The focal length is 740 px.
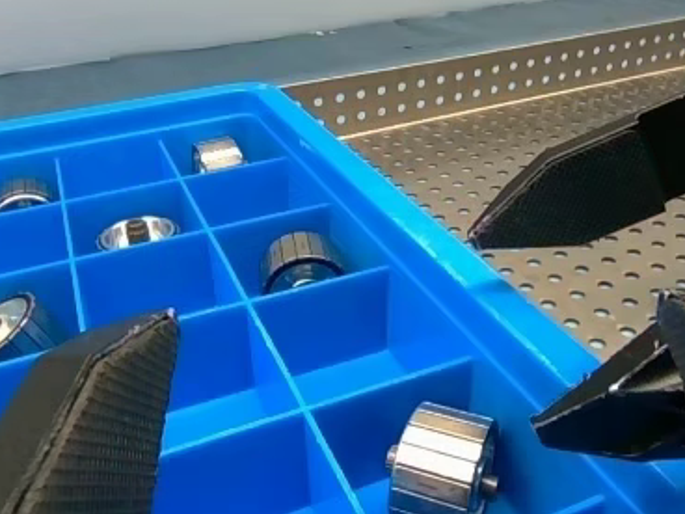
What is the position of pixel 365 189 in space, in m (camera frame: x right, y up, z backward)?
(0.009, 0.024, -0.257)

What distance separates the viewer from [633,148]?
17.4 centimetres

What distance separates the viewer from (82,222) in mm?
292

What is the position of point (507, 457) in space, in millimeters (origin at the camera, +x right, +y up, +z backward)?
(44, -53, -196)

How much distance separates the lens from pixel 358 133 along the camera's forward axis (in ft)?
1.563

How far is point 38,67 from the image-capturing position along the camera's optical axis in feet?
2.156

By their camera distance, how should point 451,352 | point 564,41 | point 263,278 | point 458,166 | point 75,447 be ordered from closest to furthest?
point 75,447 → point 451,352 → point 263,278 → point 458,166 → point 564,41

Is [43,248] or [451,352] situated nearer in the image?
[451,352]

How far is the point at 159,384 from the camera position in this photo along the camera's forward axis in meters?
0.096

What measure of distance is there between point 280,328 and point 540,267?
0.130 meters

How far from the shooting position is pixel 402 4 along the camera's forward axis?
0.753m

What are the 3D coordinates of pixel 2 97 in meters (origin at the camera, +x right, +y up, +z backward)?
(-0.272, 0.128, -0.584)

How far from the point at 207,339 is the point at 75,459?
0.166 metres

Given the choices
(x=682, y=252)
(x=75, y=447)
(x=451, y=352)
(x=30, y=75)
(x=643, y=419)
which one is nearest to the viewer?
(x=75, y=447)

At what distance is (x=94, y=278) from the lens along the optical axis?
26.2 centimetres

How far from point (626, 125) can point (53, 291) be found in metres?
0.190

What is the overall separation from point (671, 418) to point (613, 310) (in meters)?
0.172

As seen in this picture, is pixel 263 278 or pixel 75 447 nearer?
pixel 75 447

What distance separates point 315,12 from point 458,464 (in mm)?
624

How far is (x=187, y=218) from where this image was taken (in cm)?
30.7

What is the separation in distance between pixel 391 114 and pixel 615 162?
317 millimetres

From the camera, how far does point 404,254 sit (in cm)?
23.3

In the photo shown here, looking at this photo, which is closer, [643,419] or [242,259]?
[643,419]
